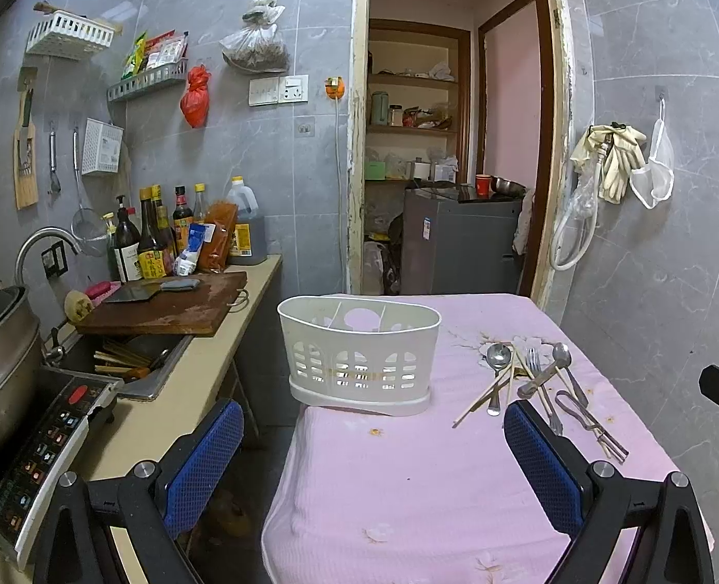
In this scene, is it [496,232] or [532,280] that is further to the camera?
[496,232]

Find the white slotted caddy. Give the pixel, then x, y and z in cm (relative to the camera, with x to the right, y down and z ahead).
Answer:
[359, 360], at (-0.1, 7.4, 34.2)

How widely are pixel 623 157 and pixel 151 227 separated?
52.87 inches

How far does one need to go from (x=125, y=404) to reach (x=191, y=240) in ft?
1.88

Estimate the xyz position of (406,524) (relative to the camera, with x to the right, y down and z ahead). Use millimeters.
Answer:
(41, 213, 232)

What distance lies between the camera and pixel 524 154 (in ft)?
4.46

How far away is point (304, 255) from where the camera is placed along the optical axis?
0.96 metres

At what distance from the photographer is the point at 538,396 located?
0.38 meters

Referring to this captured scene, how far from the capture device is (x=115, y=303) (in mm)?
580

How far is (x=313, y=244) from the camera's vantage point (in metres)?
0.95

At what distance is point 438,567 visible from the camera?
0.602ft

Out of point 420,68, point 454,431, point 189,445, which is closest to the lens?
point 189,445

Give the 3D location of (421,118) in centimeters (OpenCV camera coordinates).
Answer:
(41.5, -122.1, 196.2)

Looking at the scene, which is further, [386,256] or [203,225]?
[386,256]

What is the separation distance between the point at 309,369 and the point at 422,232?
48.35 inches

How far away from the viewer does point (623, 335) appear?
744mm

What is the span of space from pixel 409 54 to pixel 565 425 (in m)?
2.40

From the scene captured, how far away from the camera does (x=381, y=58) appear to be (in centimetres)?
180.4
